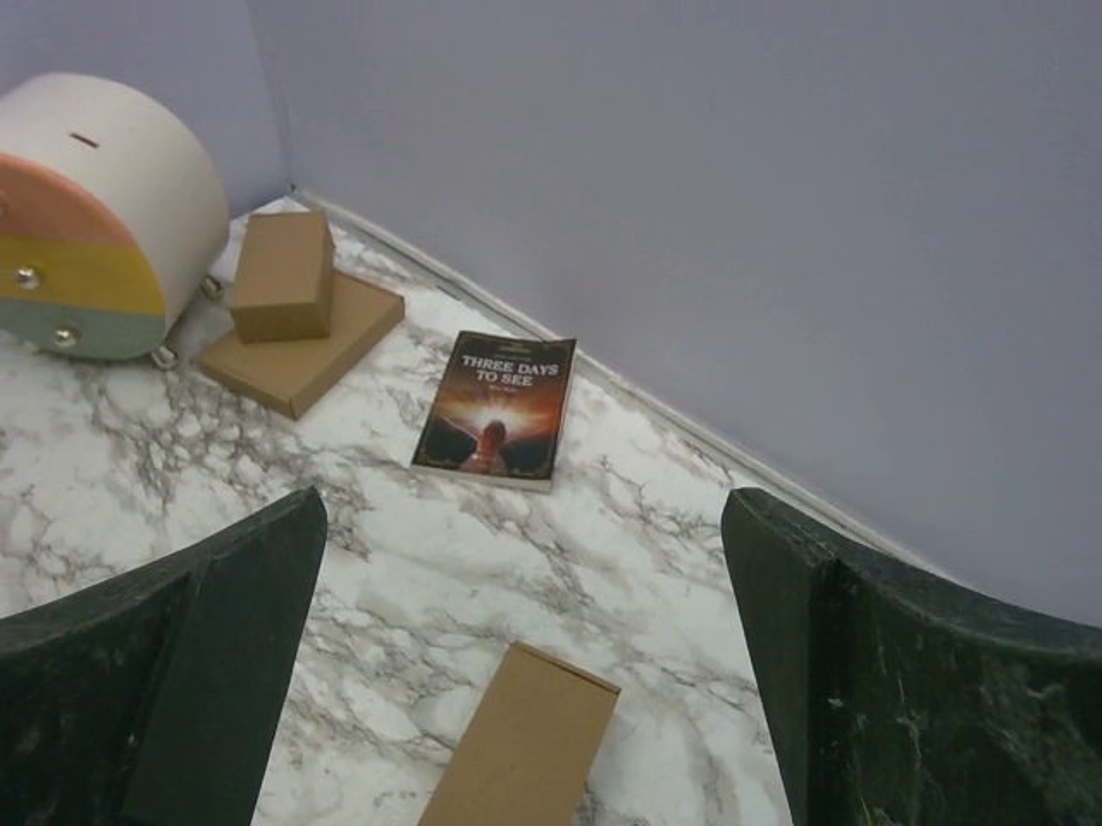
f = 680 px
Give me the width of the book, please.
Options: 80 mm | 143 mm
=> 143 mm
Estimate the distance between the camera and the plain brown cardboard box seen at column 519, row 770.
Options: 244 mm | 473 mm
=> 473 mm
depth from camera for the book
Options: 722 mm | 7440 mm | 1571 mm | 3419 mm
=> 722 mm
